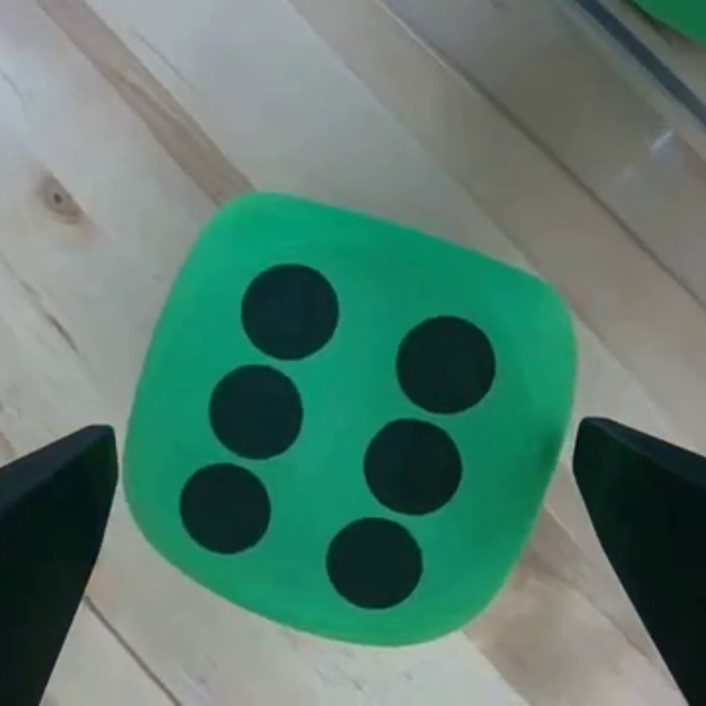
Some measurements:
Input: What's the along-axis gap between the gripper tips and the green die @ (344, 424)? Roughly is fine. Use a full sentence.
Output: Counting only the direction the gripper points, the green die @ (344, 424) is ahead of the jaw tips by 6 mm.
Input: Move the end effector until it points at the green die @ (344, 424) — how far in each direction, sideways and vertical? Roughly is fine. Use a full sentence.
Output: For a straight-on approach to the green die @ (344, 424), shift the end effector 2 mm left and 4 mm up.
